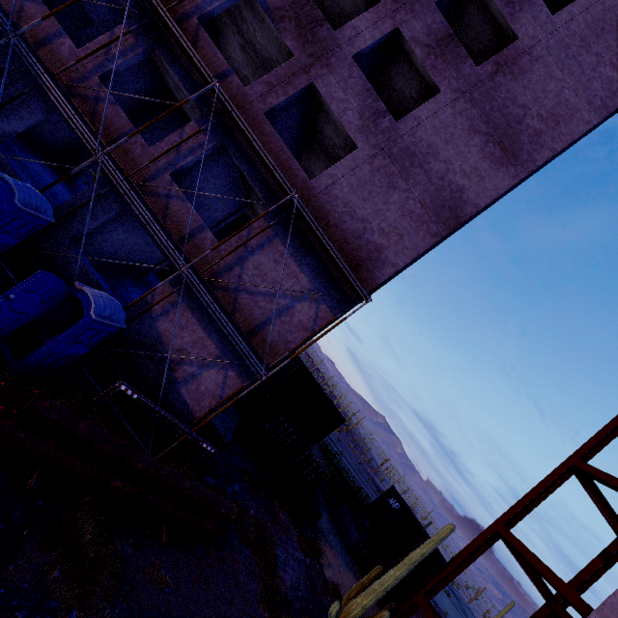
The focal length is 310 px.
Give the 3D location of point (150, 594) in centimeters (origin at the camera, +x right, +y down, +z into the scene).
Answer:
(-341, 612, 663)

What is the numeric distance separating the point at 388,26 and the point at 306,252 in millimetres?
9140

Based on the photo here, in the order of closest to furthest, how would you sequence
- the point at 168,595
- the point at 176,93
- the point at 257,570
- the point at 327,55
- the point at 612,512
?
the point at 168,595
the point at 257,570
the point at 327,55
the point at 612,512
the point at 176,93

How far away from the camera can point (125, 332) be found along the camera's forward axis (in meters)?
10.5

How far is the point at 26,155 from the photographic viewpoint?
1478 centimetres

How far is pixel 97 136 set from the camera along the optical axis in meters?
10.1

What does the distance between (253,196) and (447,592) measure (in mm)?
108294

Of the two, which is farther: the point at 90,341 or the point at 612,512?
the point at 612,512

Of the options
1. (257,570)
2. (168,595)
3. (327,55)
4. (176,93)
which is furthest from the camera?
(176,93)

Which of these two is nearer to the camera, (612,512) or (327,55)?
(327,55)

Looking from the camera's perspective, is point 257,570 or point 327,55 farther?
point 327,55

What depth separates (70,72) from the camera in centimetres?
1045

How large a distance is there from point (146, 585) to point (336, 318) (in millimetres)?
8409

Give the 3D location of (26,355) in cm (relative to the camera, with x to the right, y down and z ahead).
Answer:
(-657, 109, 718)

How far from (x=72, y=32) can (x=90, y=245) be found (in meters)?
9.30

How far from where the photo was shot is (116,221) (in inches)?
470

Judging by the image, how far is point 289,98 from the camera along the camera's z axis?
37.0 feet

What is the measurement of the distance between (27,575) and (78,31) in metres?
18.7

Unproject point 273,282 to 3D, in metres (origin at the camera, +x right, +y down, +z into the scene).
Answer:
(-1.26, -0.95, 11.04)

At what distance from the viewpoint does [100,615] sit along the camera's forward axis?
550 cm

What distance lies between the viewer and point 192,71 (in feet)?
35.7

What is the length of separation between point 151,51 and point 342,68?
6844mm

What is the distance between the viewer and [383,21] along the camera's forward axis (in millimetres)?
11617
